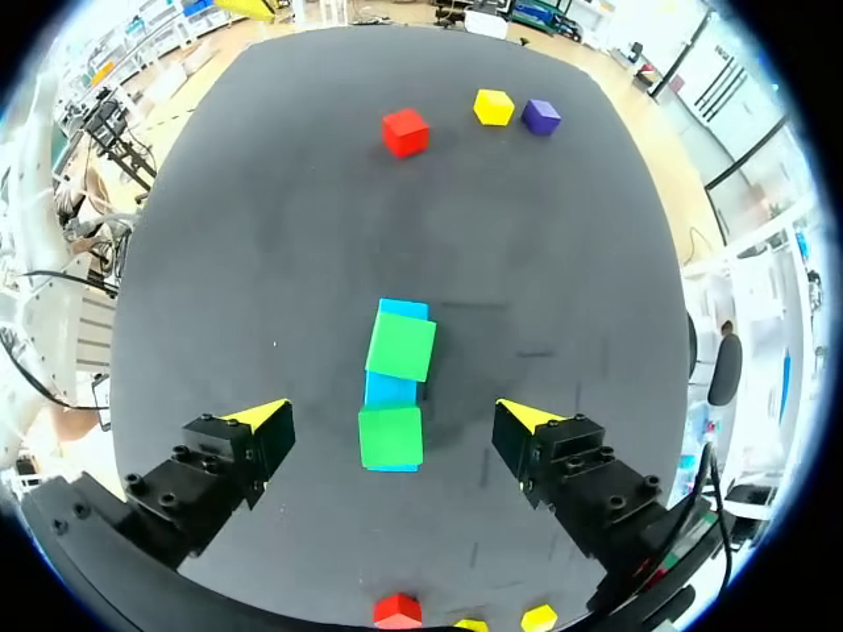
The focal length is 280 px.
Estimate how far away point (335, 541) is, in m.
0.156
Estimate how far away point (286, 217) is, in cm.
20.7
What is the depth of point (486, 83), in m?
0.262
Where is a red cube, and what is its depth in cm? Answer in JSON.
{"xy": [405, 128], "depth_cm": 19.7}
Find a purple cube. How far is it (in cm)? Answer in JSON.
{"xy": [540, 117], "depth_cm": 22.0}
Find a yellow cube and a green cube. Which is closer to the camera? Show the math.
Yellow cube: at (493, 105), depth: about 21.5 cm
Green cube: at (402, 341), depth: about 13.4 cm
Depths: 13.4 < 21.5
Closer to the camera: green cube
